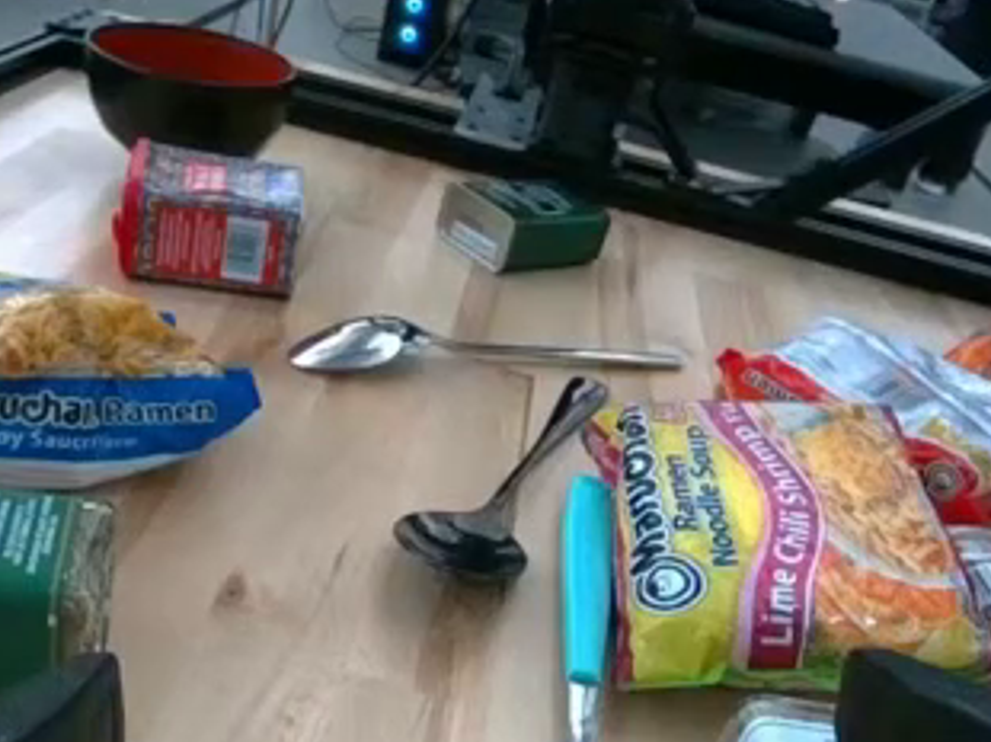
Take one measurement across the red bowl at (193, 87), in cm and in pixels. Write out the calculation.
Actual size ≈ 10.5 cm
Edges: (87, 79), (288, 97)
Apparent size = √((288 - 87)² + (97 - 79)²) = 202 px
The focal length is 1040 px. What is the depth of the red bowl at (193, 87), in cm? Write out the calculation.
Distance = focal length × actual size / apparent size = 1040 × 10.5 / 202 = 54.1 cm
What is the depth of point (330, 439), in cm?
40.2
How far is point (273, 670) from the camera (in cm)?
29.8
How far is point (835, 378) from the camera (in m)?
0.450
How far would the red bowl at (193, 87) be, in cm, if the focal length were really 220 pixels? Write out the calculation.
Distance = focal length × actual size / apparent size = 220 × 10.5 / 202 = 11.4 cm
